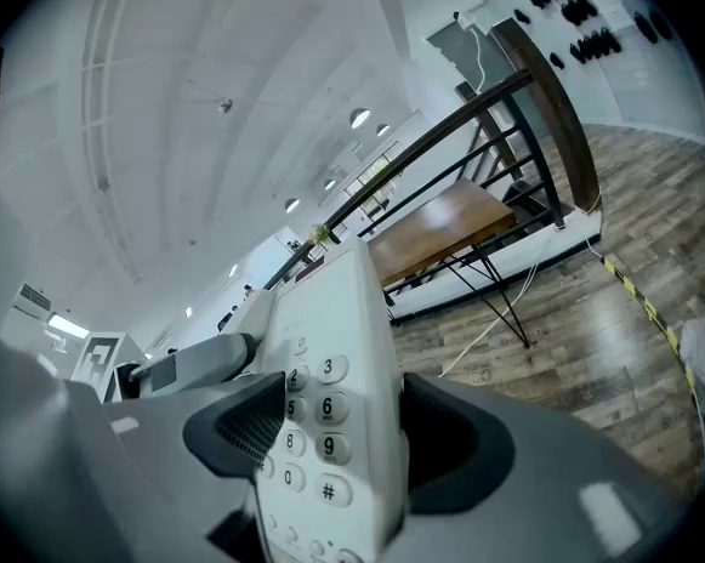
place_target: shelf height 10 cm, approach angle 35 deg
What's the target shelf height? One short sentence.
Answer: The target shelf height is 10 cm.
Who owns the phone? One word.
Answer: Unknown
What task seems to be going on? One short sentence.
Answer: A gripper is picking up or moving a white phone handset.
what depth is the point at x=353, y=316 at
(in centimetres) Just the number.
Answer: 9.7
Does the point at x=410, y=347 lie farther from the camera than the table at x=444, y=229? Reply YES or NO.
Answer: YES.
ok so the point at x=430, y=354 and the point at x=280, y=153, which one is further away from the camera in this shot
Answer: point at x=280, y=153
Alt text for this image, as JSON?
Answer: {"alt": "A gripper holding a white telephone handset with a keypad, with a wooden table and a dark railing behind it"}
